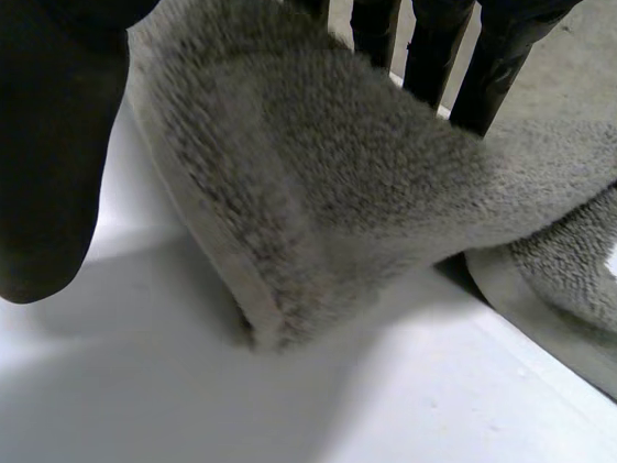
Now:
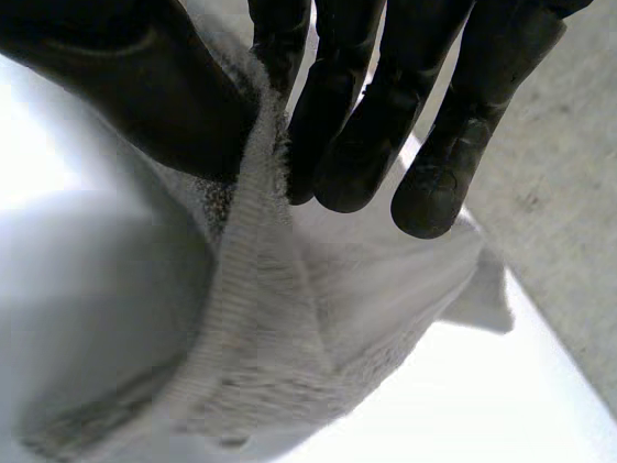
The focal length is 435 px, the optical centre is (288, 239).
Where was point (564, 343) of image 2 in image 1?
out of view
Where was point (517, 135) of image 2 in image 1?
[529, 67]
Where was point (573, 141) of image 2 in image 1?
[583, 54]
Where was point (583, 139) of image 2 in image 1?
[592, 48]
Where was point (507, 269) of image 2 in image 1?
hidden
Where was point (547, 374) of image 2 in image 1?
out of view
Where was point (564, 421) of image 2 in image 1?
out of view
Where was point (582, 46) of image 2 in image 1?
out of view
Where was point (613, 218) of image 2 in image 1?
out of view
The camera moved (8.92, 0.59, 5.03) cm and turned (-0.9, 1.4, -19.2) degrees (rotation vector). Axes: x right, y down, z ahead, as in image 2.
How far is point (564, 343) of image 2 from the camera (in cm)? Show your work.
Match in image 1: out of view, so can't triangulate
Depth by eye ≈ 54.8 cm
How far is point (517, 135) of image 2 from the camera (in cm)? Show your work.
Match in image 1: (529, 67)
Lens distortion: small
Corrected for the turn = (529, 67) rotated by (0.9, -1.4, 19.2) degrees = (560, 148)
Parallax in x = 560 - 517 = 43 px
Pixels from centre = 560 - 288 = 272 px
Depth = (focal length · move right - pixels from centre · move ahead) / parallax = (435 · 8.92 - 272 · 5.03) / 43 = (3880.2 - 1368.16) / 43 = 2512.04 / 43 = 58.4 cm
